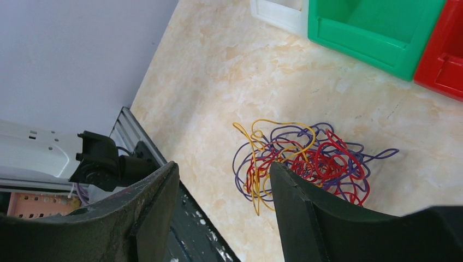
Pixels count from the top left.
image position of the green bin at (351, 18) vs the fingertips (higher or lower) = higher
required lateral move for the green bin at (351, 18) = right
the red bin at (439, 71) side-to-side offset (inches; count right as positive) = 6.1
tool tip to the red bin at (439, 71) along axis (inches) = 2.5
